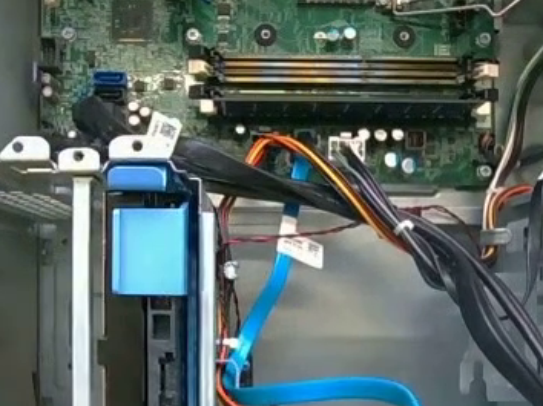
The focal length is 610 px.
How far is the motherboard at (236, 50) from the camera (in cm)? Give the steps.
Real size ≈ 24.1 cm
Endpoints: (42, 50), (494, 50)
Apparent size = 494 − 42 = 452 px
Depth = focal length × real size ÷ apparent size = 610 × 24.1 ÷ 452 = 32.5 cm
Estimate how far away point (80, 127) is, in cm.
30.0
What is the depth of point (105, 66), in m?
0.323
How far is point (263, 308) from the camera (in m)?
0.272
